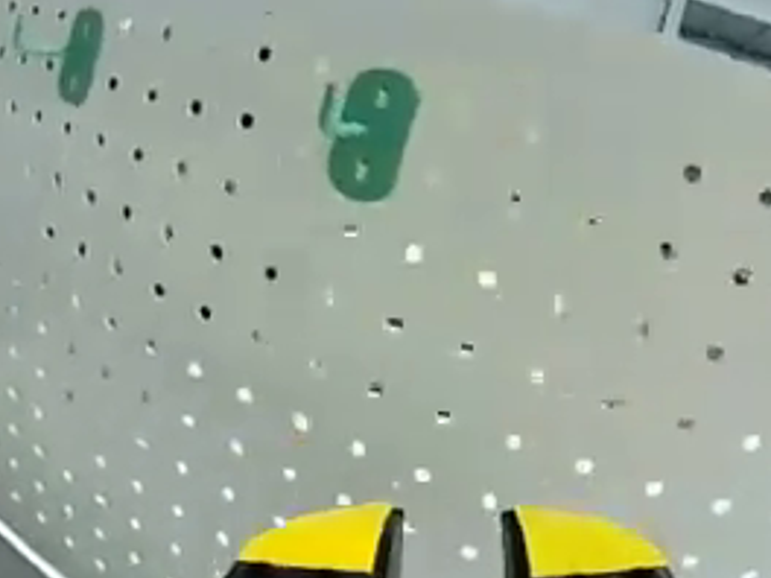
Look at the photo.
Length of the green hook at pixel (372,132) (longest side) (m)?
0.045 m
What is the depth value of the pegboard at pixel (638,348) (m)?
0.186 m
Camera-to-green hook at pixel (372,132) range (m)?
0.205 m
